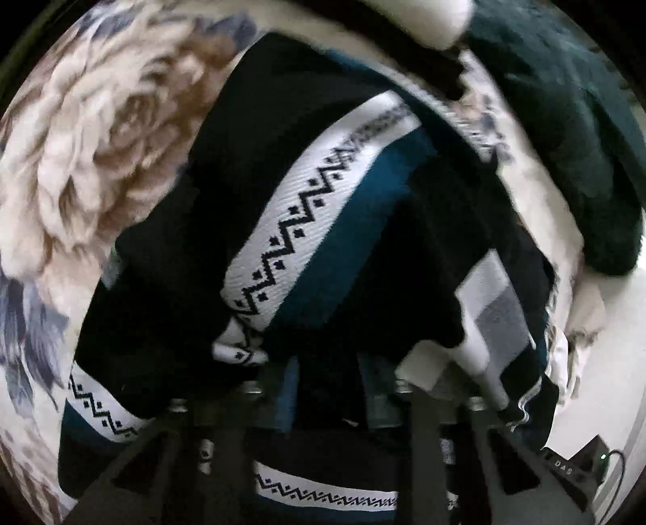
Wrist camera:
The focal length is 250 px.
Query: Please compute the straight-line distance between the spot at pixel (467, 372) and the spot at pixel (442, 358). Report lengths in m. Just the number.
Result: 0.02
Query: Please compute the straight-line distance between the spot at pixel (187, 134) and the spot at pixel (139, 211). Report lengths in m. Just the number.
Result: 0.05
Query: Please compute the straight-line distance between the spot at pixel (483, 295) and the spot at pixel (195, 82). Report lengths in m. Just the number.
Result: 0.19
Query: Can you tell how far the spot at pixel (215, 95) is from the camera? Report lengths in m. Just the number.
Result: 0.11
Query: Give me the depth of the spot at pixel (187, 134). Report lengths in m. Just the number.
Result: 0.10
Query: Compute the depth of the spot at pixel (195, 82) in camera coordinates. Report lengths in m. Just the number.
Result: 0.10
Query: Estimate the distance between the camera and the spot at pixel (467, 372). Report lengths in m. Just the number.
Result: 0.10
